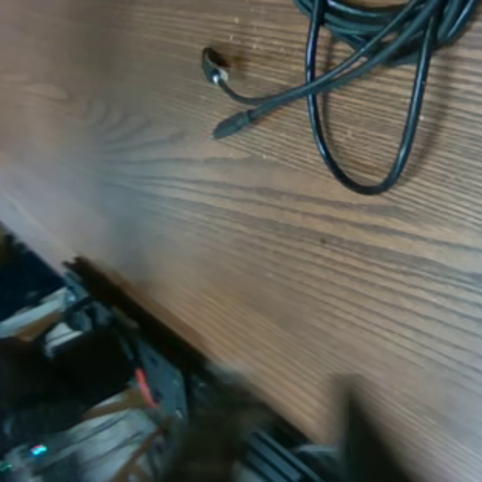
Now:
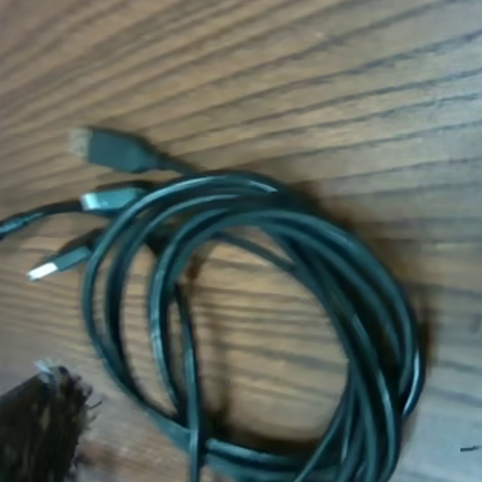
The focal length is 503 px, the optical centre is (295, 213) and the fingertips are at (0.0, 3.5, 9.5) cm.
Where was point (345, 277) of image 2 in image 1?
out of view
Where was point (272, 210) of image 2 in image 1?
out of view
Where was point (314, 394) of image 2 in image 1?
out of view
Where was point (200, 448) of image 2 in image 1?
[320, 3]
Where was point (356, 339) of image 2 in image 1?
out of view
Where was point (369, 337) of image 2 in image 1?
out of view
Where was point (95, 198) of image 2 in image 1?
out of view
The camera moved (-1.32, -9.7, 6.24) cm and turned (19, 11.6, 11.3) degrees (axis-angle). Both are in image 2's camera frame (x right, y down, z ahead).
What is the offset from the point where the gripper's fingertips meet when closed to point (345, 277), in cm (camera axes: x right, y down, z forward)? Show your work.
Same point in image 1: out of view, so can't triangulate
Depth ~ 14.4 cm
Right of the camera = (x - centre x) * depth / focal length = (345 - 295) * 14.4 / 503 = 1.4 cm
Down from the camera = (y - centre y) * depth / focal length = (277 - 213) * 14.4 / 503 = 1.8 cm
From the fingertips = (right, down, depth) - fingertips = (1.4, 1.8, 14.4) - (0.0, 3.5, 9.5) = (1.4, -1.7, 4.9) cm
If I closed now, would that point be between the fingertips? no
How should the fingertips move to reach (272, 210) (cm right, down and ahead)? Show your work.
Same point in image 1: out of view, so can't triangulate
Depth ~ 14.7 cm
Right of the camera = (x - centre x) * depth / focal length = (272 - 295) * 14.7 / 503 = -0.7 cm
Down from the camera = (y - centre y) * depth / focal length = (210 - 213) * 14.7 / 503 = -0.1 cm
From the fingertips = (right, down, depth) - fingertips = (-0.7, -0.1, 14.7) - (0.0, 3.5, 9.5) = (-0.7, -3.6, 5.2) cm
If I closed now, would that point be between the fingertips? no
